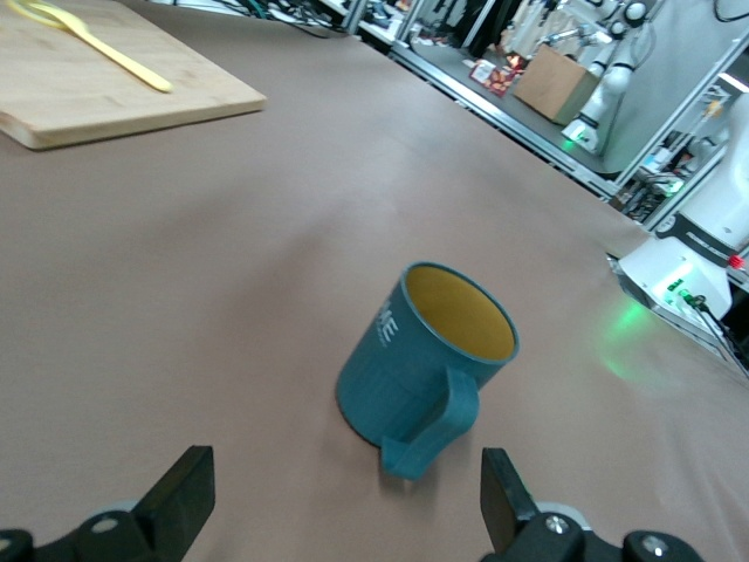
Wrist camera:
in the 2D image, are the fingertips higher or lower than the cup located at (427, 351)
The fingertips are lower in the 2D image.
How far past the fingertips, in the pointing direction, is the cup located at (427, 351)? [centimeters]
About 7.3 centimetres along the axis.
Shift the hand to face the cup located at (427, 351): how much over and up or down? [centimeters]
Go 3.6 centimetres to the right and 2.2 centimetres up.
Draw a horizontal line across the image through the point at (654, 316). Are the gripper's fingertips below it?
Yes.
